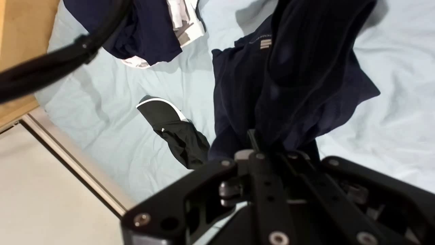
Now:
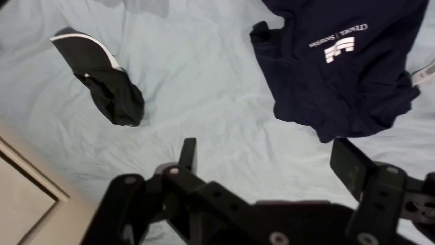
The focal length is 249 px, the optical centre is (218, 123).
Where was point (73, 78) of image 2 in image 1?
[155, 134]
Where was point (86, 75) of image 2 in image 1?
[162, 129]
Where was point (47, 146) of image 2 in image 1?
[144, 199]
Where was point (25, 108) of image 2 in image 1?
[126, 166]
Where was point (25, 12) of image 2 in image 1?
[120, 91]
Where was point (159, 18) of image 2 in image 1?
[207, 71]
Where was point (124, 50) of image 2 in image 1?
[187, 103]
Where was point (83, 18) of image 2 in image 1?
[155, 86]
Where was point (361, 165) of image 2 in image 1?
on the gripper
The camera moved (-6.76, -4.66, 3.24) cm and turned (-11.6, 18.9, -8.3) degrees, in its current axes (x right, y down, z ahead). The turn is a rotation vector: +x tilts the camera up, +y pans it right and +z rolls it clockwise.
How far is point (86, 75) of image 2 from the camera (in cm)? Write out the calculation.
Same point in image 1: (162, 129)
Lens distortion: small
With the camera's turn undone = (162, 129) rotated by (11.6, -18.9, 8.3) degrees = (66, 59)
Disparity in x = 66 − 86 = -20 px
Pixels from centre = 66 − 218 = -152 px
Depth = (focal length × move right − pixels from centre × move ahead) ÷ disparity = (249 × (-6.76) − (-152) × 3.24) ÷ (-20) = (-1683.24 − (-492.48)) ÷ (-20) = -1190.76 ÷ (-20) = 59.5 cm
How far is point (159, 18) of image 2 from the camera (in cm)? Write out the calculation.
Same point in image 1: (207, 71)
Lens distortion: small
With the camera's turn undone = (207, 71) rotated by (11.6, -18.9, 8.3) degrees = (129, 1)
Disparity in x = 129 − 159 = -30 px
Pixels from centre = 129 − 218 = -89 px
Depth = (focal length × move right − pixels from centre × move ahead) ÷ disparity = (249 × (-6.76) − (-89) × 3.24) ÷ (-30) = (-1683.24 − (-288.36)) ÷ (-30) = -1394.88 ÷ (-30) = 46.5 cm
